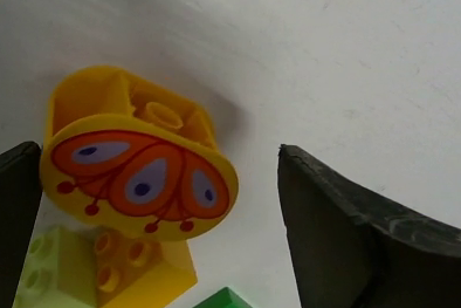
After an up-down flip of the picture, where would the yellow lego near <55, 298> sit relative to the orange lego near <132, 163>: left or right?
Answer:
Left
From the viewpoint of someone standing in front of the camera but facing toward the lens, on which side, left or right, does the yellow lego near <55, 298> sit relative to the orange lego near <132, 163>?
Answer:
Right
